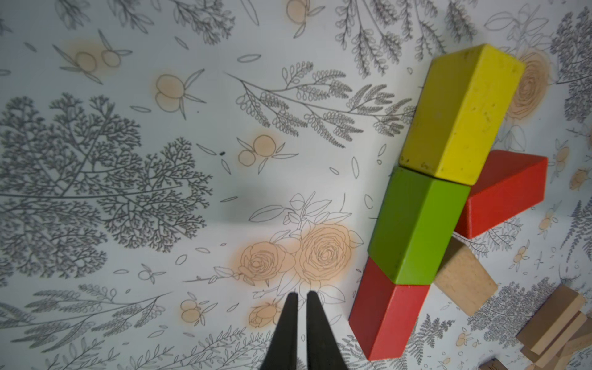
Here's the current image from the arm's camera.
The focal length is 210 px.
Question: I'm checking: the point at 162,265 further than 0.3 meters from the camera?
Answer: No.

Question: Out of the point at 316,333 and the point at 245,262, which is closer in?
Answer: The point at 316,333.

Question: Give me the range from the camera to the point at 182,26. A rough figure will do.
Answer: 0.09 meters.

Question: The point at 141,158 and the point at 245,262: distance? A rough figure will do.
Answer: 0.08 meters.

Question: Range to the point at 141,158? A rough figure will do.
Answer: 0.10 meters.

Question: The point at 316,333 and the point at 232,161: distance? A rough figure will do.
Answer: 0.08 meters.

